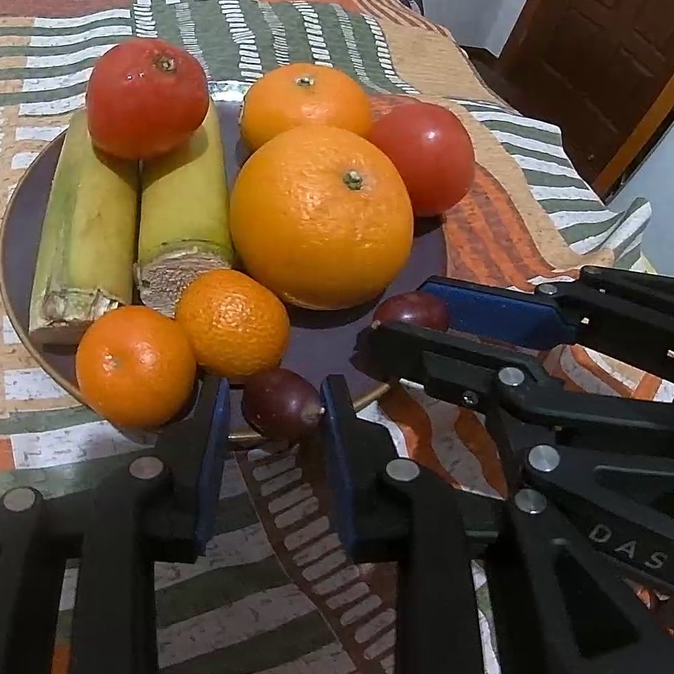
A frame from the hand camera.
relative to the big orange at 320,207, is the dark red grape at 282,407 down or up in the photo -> down
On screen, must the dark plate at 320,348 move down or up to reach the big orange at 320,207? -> up
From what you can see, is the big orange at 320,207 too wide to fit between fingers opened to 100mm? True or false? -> false
